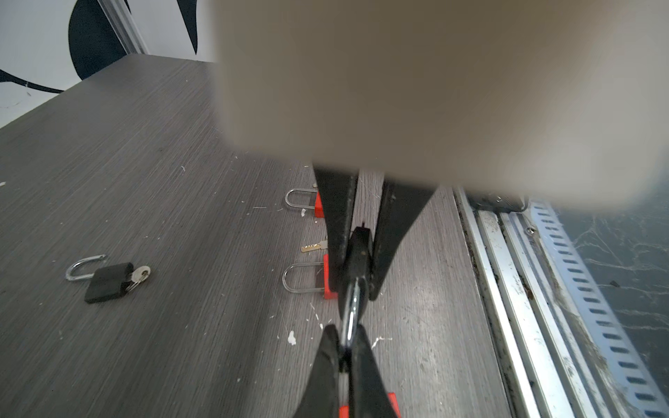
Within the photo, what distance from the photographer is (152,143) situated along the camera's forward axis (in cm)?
36.7

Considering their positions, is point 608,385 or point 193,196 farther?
point 193,196

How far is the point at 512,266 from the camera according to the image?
27.7 cm

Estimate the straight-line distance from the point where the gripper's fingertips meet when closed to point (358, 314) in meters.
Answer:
0.02

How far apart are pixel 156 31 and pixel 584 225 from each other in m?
0.93

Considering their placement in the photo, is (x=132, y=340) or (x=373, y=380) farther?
(x=132, y=340)

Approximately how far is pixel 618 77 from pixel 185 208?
0.36 meters

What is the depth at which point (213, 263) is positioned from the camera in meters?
0.26

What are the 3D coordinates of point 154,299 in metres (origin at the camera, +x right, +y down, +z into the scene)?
(-0.186, 0.092, 0.229)

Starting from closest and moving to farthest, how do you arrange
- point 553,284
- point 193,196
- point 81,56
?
point 553,284 < point 193,196 < point 81,56

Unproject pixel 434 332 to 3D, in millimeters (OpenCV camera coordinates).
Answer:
(89, 123, 229)

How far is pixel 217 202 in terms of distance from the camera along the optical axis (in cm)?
30.6

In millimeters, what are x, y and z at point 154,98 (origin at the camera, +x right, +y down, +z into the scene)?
(-361, -180, 446)

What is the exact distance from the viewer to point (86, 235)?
0.870 ft

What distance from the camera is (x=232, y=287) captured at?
0.24 metres

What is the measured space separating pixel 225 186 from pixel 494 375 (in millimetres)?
359

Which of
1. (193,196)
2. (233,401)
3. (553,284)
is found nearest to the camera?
(233,401)

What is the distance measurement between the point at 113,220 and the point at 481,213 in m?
0.47

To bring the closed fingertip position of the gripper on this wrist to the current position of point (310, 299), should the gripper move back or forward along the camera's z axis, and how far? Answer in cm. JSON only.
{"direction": "forward", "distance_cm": 14.5}

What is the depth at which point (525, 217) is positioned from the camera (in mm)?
322

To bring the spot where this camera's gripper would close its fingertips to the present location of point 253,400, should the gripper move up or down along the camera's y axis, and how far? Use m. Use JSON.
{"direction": "down", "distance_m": 0.101}

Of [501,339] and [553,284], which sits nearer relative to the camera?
[501,339]

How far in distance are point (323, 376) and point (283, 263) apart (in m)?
0.21

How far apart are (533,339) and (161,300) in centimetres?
36.8

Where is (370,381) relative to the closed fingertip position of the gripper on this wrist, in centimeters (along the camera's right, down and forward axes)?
(0.8, -0.5, -3.1)

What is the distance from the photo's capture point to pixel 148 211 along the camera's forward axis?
0.29 metres

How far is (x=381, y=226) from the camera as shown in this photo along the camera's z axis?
91mm
